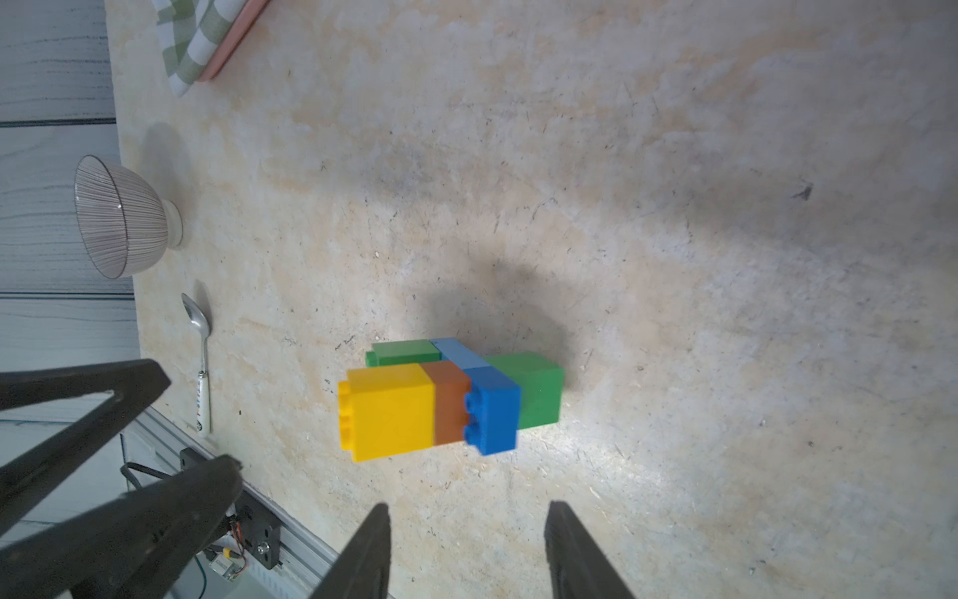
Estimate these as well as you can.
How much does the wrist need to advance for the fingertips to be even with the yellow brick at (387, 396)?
5.3 cm
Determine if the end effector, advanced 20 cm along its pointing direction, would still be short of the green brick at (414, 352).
no
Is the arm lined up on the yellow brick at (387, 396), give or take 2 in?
yes
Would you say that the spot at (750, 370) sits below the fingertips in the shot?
no
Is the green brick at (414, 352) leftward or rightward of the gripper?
left
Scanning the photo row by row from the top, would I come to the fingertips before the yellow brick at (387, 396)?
no
